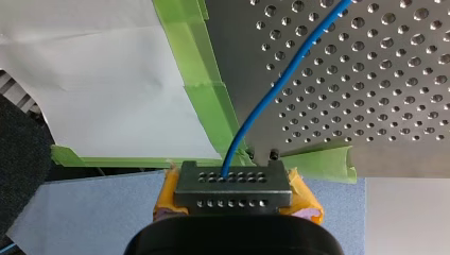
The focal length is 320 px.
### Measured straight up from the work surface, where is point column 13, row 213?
10.4 cm

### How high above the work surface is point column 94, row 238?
6.6 cm

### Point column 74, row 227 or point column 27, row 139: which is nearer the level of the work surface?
Point column 27, row 139

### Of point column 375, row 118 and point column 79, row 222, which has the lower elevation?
Point column 375, row 118

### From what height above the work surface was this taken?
22.8 cm

